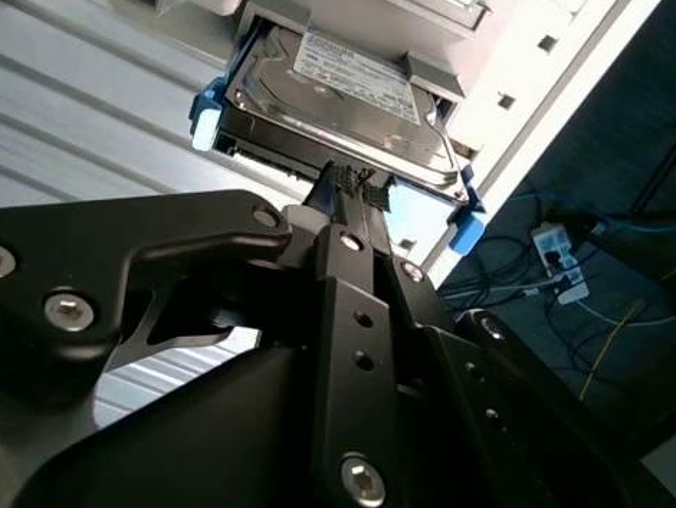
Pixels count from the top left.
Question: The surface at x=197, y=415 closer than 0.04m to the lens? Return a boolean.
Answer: false

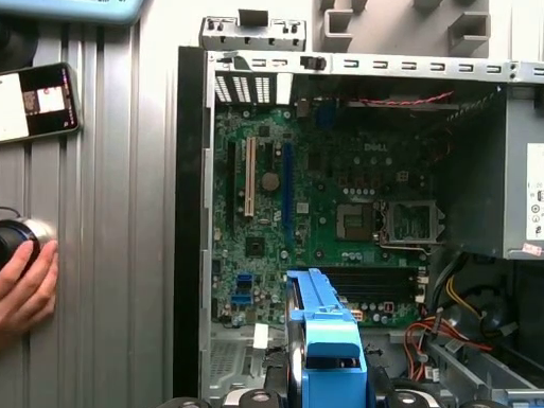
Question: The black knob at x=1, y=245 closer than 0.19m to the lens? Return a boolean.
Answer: false

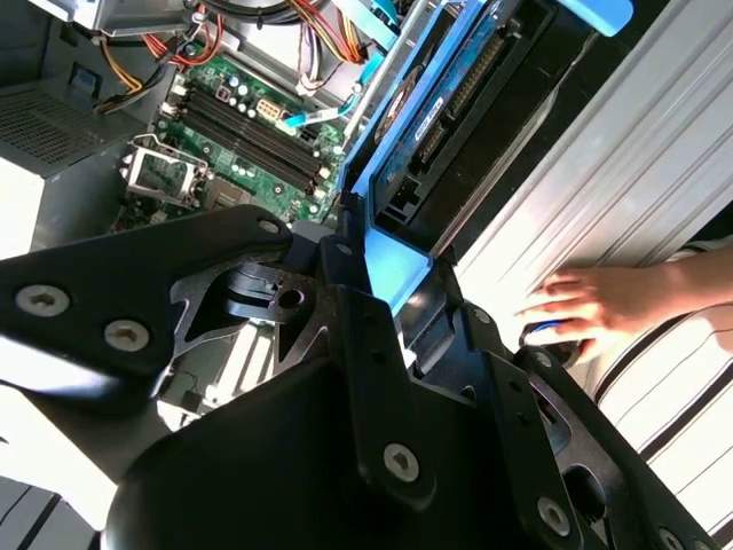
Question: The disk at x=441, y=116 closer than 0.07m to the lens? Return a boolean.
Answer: false

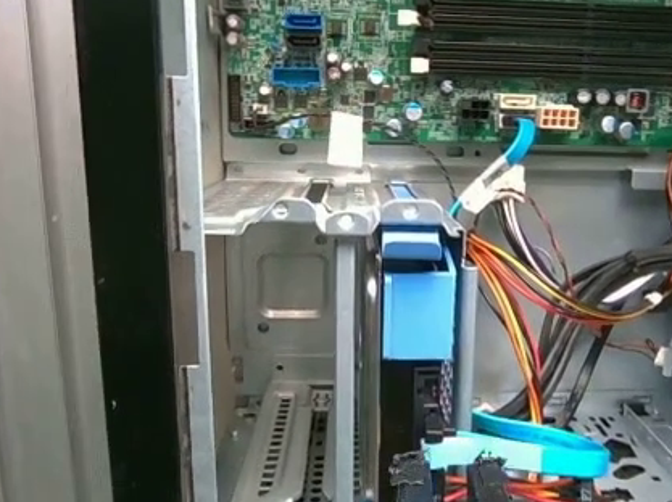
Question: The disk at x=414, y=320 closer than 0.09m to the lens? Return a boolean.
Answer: false

